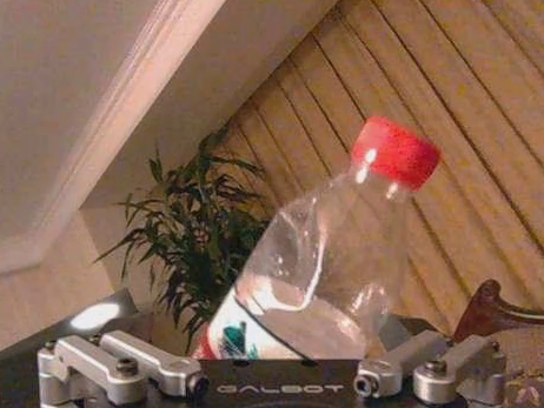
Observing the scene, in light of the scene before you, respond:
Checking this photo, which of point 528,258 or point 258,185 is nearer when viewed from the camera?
point 528,258

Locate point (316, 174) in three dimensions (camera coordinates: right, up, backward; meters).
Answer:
(0.241, 0.162, -2.576)

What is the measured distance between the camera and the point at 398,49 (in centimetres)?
220.0

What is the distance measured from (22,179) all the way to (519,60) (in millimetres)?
2571

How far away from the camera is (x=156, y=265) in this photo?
9.655 ft

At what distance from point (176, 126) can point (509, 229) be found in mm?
1723

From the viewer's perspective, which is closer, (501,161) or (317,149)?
(501,161)

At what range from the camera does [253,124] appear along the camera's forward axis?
2.833 meters

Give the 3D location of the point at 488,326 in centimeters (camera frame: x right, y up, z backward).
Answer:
(73.2, -41.7, -159.7)

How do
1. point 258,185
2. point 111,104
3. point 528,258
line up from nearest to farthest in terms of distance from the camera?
point 528,258, point 111,104, point 258,185

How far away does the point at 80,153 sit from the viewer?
2651mm

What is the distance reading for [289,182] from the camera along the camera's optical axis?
2724mm

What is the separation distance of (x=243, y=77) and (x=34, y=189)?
4.850 feet

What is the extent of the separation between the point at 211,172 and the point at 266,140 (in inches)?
15.41

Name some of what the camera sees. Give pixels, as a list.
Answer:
- red-cap bottle (334, 269)

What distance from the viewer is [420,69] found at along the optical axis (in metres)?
2.147

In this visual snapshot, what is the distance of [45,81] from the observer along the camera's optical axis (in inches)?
78.91

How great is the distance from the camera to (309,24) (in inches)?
93.99
